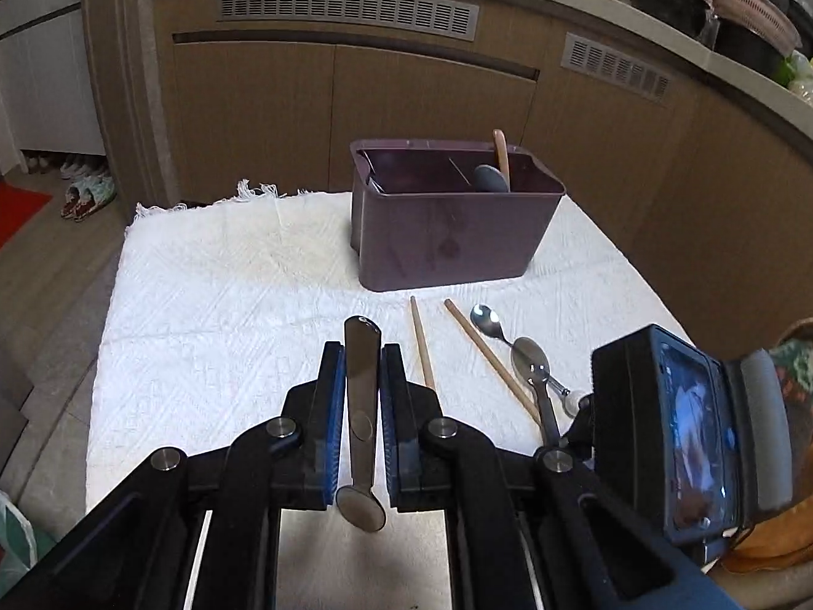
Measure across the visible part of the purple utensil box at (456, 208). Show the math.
Physical span ≈ 13.8 cm
Edges: (456, 141), (458, 284)
Span in pixels = √((458 - 456)² + (284 - 141)²) = 143 px
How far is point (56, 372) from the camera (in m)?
0.716
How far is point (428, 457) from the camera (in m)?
0.074
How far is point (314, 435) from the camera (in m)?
0.079
